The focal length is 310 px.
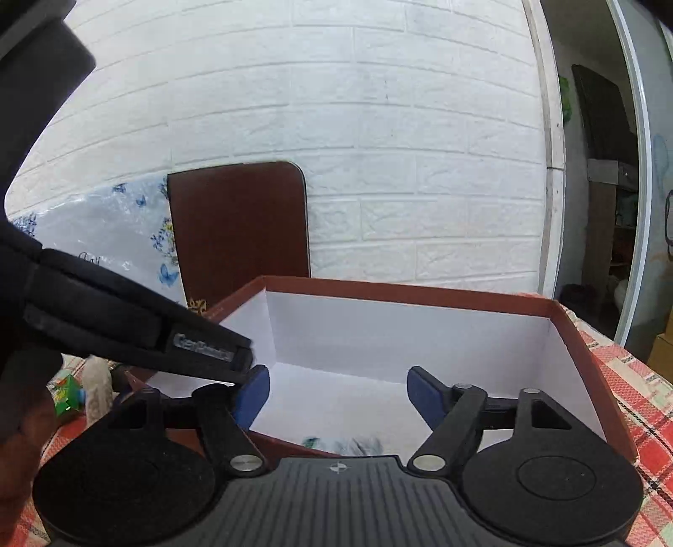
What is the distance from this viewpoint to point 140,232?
408 millimetres

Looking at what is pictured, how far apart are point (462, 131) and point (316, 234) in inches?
11.66

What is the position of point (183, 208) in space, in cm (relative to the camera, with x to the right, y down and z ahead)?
(-22.9, -12.0, 39.6)

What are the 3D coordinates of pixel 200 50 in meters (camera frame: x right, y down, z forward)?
(-0.214, -0.361, 0.324)

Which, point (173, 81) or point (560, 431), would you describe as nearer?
point (560, 431)

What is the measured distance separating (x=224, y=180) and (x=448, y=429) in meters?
0.42

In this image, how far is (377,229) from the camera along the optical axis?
455 millimetres

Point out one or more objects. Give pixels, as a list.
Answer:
- blurred packet (344, 444)
- brown box (404, 290)

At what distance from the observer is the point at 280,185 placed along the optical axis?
16.00 inches

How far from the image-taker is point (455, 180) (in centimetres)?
46.3

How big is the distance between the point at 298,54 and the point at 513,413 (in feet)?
1.52

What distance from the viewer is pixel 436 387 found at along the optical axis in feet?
0.33

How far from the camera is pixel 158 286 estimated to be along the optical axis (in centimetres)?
43.8

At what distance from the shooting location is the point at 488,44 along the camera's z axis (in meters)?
0.38

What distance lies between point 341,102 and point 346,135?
0.162 ft

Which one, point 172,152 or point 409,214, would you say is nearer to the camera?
point 172,152

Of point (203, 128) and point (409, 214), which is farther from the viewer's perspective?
point (409, 214)

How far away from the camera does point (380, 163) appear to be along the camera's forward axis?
0.42m
